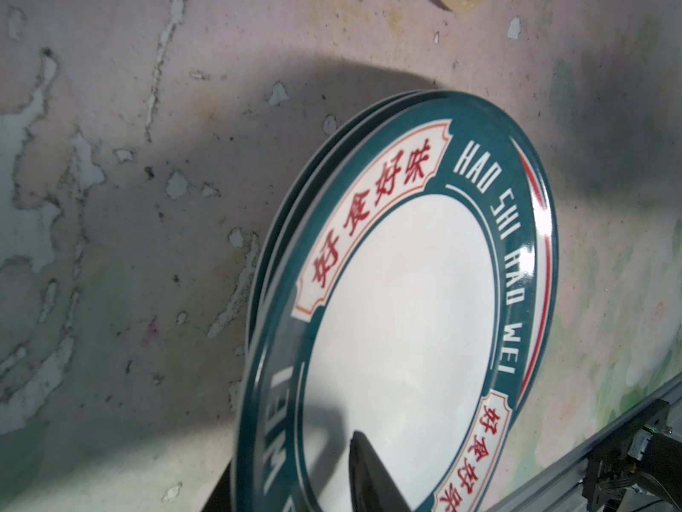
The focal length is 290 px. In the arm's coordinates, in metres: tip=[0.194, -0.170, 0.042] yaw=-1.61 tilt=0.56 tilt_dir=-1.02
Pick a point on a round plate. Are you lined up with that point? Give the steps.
Round plate: pixel (406, 310)
Going straight down, the gripper lands at: (305, 436)
Error right in the picture: about 0.053 m
Error up in the picture: about 0.031 m
Picture right, in the arm's axes = (cos(yaw), sin(yaw)) = (cos(-1.61), sin(-1.61)) = (-0.039, -0.999)
Picture up, in the arm's axes = (-sin(yaw), cos(yaw)) = (0.999, -0.039)
Move = error right * picture right + error up * picture up = 0.053 * (-0.039, -0.999) + 0.031 * (0.999, -0.039) = (0.029, -0.054) m
Target = tip + move = (0.194, -0.170) + (0.029, -0.054) = (0.223, -0.224) m
Length of the move = sqrt(0.029^2 + (-0.054)^2) = 0.061 m
Lined up (within 0.02 m)? 0.061 >= 0.02, so no
